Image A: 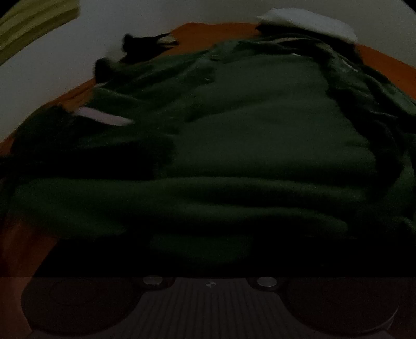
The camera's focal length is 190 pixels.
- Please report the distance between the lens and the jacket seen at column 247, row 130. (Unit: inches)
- 8.2 inches.
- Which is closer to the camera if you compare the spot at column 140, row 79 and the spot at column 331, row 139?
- The spot at column 331, row 139.
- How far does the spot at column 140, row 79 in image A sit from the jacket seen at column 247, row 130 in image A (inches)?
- 12.4 inches.
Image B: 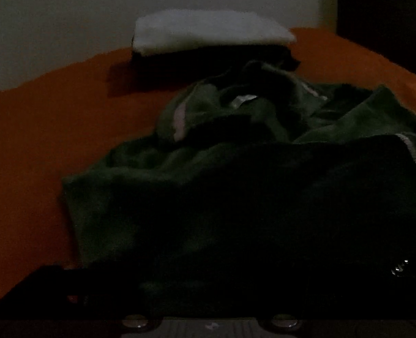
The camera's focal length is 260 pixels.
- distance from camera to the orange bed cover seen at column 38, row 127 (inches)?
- 17.9 inches.
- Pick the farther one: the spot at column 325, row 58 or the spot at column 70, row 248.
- The spot at column 325, row 58.
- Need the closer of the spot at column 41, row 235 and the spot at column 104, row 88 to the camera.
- The spot at column 41, row 235.
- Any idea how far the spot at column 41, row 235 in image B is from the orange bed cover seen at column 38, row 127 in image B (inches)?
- 12.5 inches.
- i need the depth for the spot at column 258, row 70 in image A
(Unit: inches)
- 12.8 inches.
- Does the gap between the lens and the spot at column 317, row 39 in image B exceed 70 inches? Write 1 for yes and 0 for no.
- 0
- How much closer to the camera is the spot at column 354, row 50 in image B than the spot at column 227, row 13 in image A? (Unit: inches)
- 9.3 inches.
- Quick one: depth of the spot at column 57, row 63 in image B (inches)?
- 33.2 inches.
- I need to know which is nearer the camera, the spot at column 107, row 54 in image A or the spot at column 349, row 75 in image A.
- The spot at column 349, row 75 in image A.
